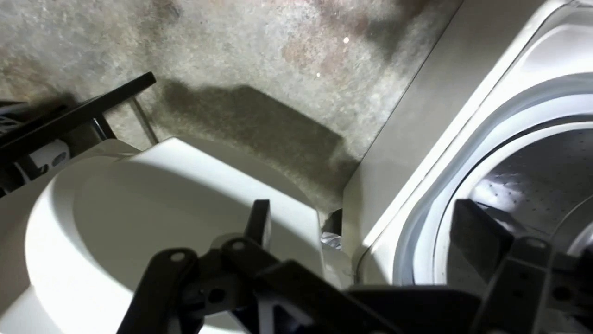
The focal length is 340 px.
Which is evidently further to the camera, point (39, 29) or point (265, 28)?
point (39, 29)

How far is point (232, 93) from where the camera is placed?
104.1cm

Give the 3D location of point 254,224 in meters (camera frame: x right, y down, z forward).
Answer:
(-0.017, 0.021, 0.131)

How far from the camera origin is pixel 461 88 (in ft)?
2.006

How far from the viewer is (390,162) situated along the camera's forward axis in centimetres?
79.0

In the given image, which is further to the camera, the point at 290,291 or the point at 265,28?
the point at 265,28

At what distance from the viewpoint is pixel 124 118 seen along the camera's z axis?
1133mm

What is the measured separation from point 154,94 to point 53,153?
400mm

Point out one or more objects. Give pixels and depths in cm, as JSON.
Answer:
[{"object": "black stand", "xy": [93, 109], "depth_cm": 84.7}]

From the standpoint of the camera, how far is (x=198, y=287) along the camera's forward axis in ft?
0.359

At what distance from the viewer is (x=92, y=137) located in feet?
3.921

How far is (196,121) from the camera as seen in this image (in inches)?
43.39

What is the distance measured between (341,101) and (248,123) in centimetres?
30.2

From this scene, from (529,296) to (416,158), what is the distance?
60.2 centimetres

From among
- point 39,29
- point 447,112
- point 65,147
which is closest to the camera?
point 447,112

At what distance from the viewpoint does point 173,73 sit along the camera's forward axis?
1.040 metres

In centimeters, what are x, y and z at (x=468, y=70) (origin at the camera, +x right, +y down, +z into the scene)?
(31.0, -18.0, 62.3)

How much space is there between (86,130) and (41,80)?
0.199 m
